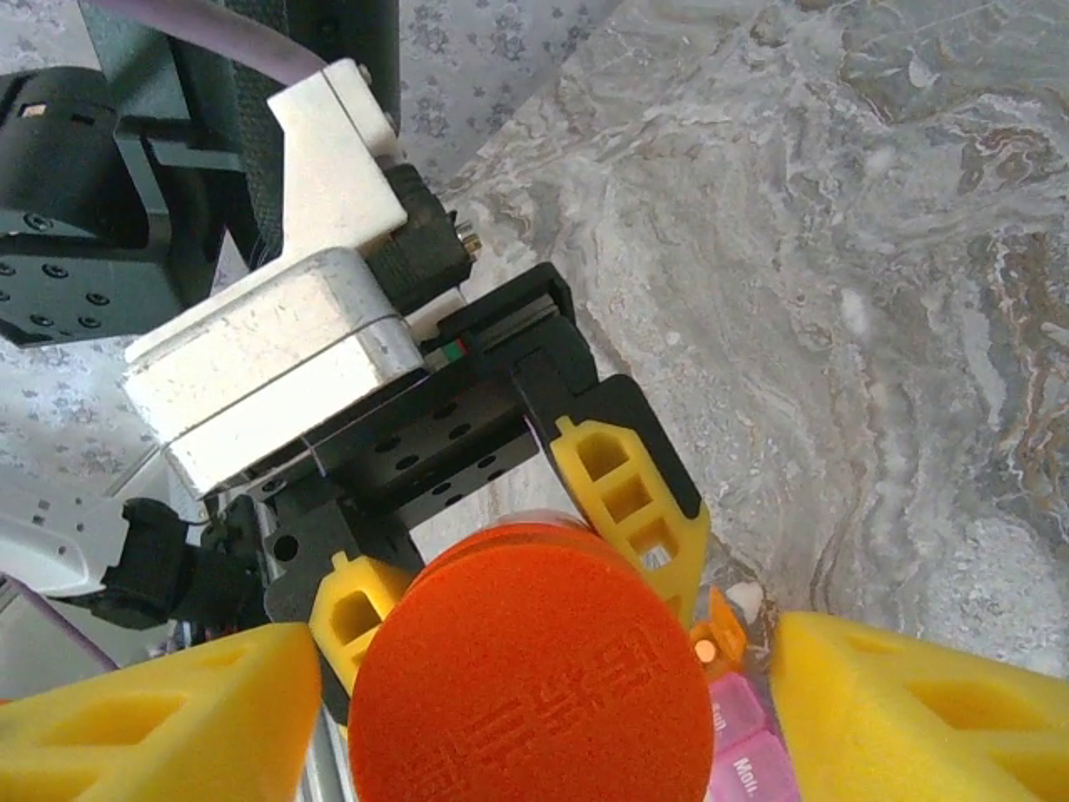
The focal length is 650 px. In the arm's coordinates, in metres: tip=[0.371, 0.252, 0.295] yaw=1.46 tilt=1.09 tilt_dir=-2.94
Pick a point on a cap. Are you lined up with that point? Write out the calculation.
Cap: pixel (535, 677)
Spot straight below the gripper: (544, 648)
Error right in the image ≈ 0.001 m
Error up in the image ≈ -0.004 m
Image right, in the arm's axes = (cos(yaw), sin(yaw)) = (cos(1.46), sin(1.46)) = (0.111, 0.994)
Image up, in the arm's axes = (-sin(yaw), cos(yaw)) = (-0.994, 0.111)
Move = error right × image right + error up × image up = 0.001 × (0.111, 0.994) + (-0.004) × (-0.994, 0.111) = (0.004, 0.001) m
New position = tip + move = (0.371, 0.252) + (0.004, 0.001) = (0.375, 0.253) m
Distance to move = √(0.004² + 0.001²) = 0.004 m
Lined up (within 0.02 m)? 0.004 < 0.02, so yes
